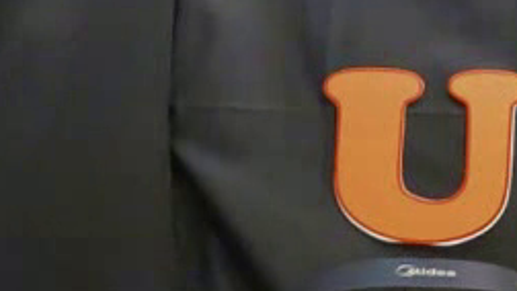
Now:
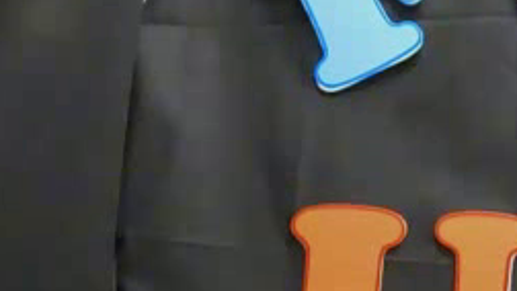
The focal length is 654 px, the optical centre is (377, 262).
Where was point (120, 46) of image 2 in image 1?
out of view
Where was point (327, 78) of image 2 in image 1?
out of view
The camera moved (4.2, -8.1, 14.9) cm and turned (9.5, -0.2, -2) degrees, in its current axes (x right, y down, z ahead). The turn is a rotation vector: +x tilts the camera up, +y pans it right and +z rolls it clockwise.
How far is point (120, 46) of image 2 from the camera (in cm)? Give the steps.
Same point in image 1: out of view, so can't triangulate
Depth ≈ 83.2 cm
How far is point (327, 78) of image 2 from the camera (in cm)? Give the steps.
Same point in image 1: out of view, so can't triangulate
Depth ≈ 85.8 cm
